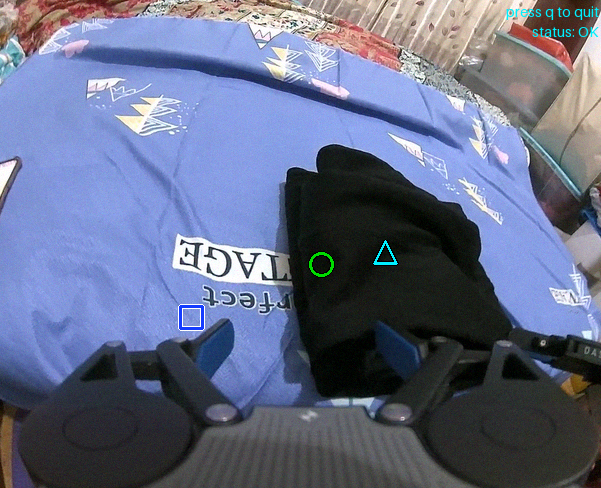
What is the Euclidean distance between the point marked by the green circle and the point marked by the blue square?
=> 9.8 cm
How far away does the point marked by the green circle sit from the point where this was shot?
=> 20.5 cm
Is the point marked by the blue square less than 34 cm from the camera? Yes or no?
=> yes
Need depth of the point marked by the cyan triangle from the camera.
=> 21.7 cm
